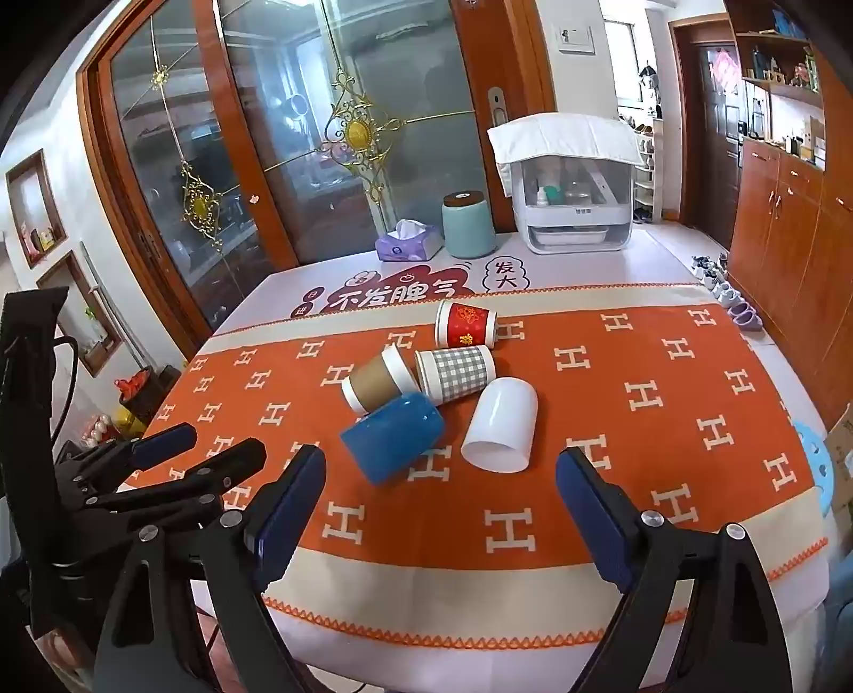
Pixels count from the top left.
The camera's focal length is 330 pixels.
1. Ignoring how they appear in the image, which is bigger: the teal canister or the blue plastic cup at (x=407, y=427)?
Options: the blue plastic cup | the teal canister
the teal canister
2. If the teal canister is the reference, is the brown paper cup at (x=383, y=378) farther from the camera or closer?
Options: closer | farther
closer
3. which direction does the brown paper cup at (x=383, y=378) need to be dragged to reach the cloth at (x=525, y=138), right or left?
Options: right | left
right
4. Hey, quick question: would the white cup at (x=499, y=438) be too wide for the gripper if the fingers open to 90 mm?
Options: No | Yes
No
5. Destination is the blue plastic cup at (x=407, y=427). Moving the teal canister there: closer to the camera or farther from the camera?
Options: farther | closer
closer
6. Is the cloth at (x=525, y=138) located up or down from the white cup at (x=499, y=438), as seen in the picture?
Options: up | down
up
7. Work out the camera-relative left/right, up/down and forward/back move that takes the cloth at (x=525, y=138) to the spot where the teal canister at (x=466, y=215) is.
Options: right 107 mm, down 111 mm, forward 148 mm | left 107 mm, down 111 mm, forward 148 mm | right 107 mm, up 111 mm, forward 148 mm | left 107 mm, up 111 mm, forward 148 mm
left 107 mm, down 111 mm, forward 148 mm
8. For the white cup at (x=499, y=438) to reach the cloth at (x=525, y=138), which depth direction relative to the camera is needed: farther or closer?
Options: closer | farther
farther
